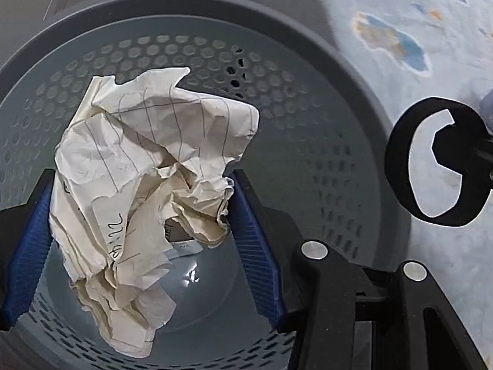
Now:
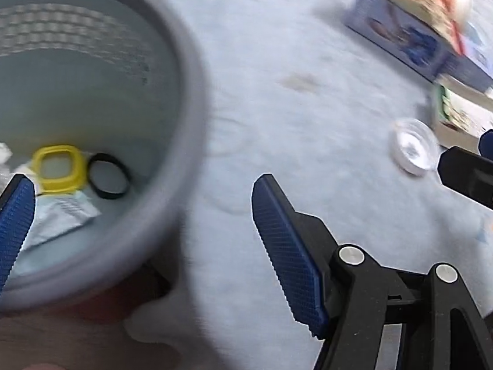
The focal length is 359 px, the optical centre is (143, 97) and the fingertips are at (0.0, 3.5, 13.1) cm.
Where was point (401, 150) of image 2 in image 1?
out of view
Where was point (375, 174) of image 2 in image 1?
out of view
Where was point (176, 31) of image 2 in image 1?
[379, 114]
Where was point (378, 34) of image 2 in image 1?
out of view
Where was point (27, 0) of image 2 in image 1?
[192, 32]
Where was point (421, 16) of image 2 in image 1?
out of view
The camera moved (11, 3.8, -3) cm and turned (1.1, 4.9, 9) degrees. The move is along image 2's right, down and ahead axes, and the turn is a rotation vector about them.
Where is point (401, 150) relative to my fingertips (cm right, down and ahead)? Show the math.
In image 1: out of view, so can't triangulate
Depth by eye: about 19.2 cm
Right of the camera: about 17.3 cm
Down from the camera: about 3.5 cm
Offset = (right, down, depth) - fingertips = (17.3, 3.5, 19.2) - (0.0, 3.5, 13.1) = (17.3, 0.0, 6.1) cm
If I closed now, would that point be between the fingertips? no
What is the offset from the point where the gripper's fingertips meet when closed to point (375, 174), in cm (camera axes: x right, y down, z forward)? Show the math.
In image 1: out of view, so can't triangulate
Depth by eye: about 18.9 cm
Right of the camera: about 14.8 cm
Down from the camera: about 4.9 cm
Offset = (right, down, depth) - fingertips = (14.8, 4.9, 18.9) - (0.0, 3.5, 13.1) = (14.8, 1.4, 5.8) cm
If I closed now, would that point be between the fingertips? no
